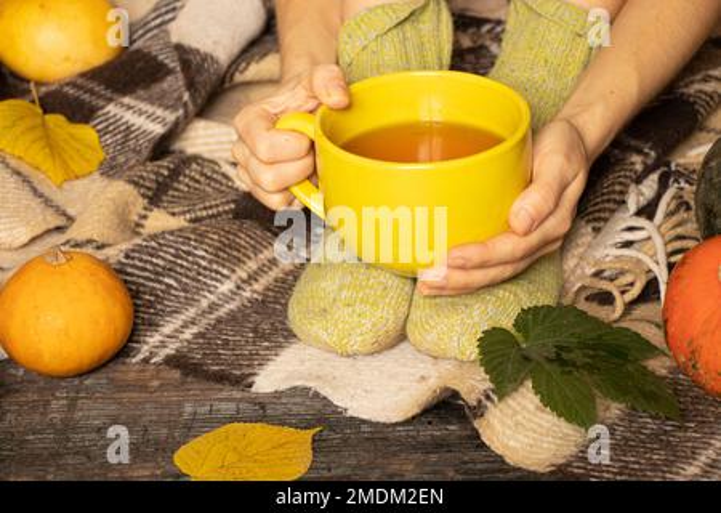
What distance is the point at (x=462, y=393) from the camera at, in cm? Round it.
107 cm
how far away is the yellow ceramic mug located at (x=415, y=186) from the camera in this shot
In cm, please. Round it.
99 cm
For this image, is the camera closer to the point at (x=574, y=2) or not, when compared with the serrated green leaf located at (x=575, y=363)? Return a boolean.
false
